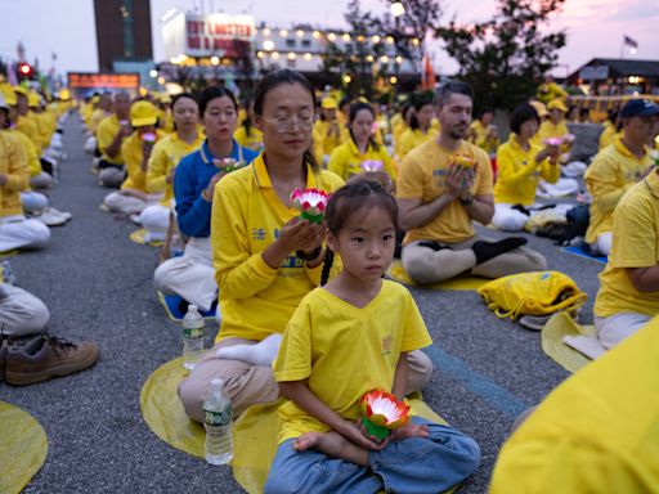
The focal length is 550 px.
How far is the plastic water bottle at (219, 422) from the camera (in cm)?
257.2
